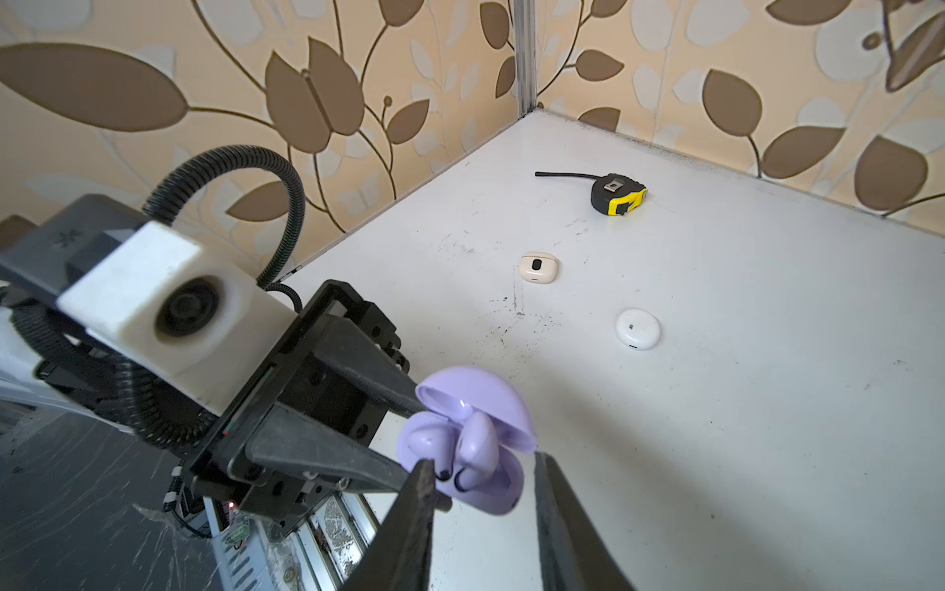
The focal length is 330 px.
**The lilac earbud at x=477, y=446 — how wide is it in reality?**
14 mm

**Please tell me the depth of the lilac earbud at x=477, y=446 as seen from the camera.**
109 mm

